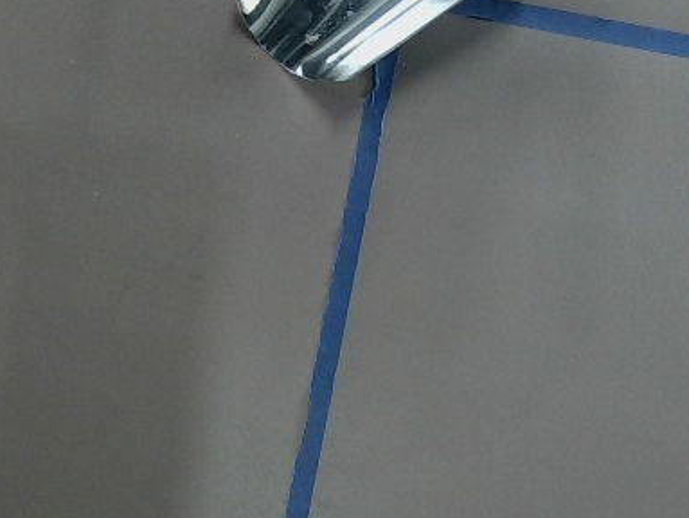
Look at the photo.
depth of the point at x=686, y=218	0.368 m
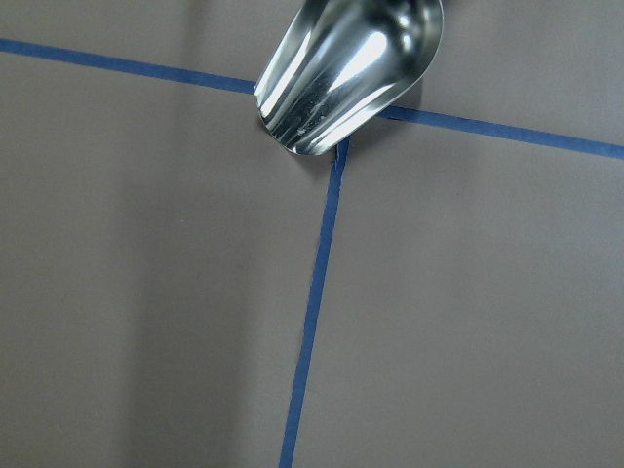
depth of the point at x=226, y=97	0.351 m
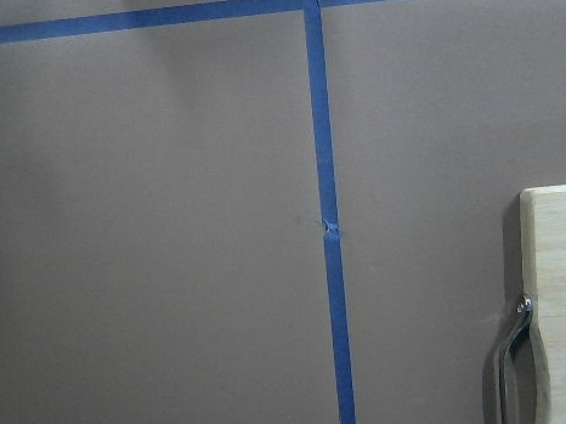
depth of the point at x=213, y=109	0.337 m
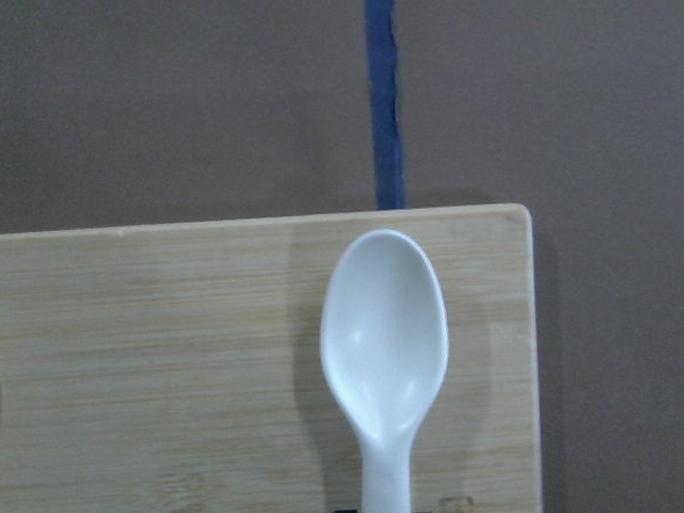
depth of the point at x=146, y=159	0.181 m
